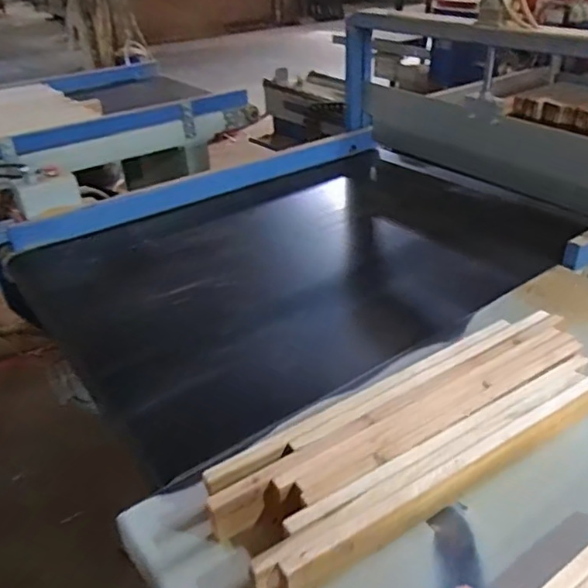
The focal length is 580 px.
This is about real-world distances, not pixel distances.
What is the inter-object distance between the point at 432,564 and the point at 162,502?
0.326 metres

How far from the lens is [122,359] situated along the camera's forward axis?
102.4 centimetres

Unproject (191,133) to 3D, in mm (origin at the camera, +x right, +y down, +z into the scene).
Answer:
(-385, -604, 2194)

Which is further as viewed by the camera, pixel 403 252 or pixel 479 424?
pixel 403 252

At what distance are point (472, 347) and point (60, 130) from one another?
5.472ft

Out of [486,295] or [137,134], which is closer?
[486,295]

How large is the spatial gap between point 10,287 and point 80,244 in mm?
179

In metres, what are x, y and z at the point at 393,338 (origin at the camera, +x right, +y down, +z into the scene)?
(0.181, 0.082, 1.037)

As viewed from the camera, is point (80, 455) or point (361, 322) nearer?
point (361, 322)

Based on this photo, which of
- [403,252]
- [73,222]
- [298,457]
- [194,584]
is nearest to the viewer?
[194,584]

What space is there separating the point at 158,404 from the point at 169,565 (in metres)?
0.270

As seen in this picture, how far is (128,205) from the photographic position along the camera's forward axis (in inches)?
55.99

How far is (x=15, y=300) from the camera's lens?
1.286 metres

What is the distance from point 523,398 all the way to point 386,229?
0.602 meters

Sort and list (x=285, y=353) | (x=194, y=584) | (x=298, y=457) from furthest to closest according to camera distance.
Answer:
(x=285, y=353)
(x=298, y=457)
(x=194, y=584)

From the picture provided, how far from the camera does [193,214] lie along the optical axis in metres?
1.408

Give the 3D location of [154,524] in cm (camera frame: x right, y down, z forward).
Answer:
(-16.6, 27.5, 68.5)

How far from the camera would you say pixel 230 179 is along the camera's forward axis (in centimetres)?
156.5

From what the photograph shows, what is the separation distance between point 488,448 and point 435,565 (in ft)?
0.494

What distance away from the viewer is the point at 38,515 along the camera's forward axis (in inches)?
67.30

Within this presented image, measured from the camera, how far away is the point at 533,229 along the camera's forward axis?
1.281 metres

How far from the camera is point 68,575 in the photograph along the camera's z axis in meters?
1.589

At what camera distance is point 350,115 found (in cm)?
175.4
